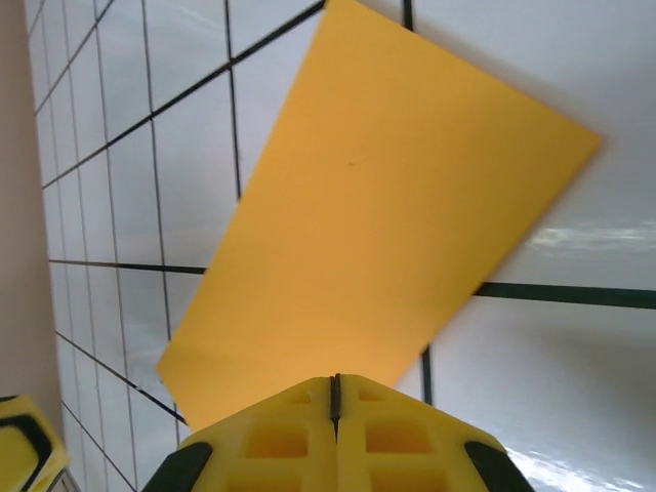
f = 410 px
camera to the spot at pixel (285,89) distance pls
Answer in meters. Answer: roughly 0.16 meters
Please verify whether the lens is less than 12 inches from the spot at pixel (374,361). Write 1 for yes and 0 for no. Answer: 1
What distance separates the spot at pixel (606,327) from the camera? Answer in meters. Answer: roughly 0.09 meters
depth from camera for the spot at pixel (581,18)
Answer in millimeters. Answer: roughly 89 millimeters
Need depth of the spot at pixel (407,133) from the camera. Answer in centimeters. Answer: roughly 12 centimeters
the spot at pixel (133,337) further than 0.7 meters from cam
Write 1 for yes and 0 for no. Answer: 0
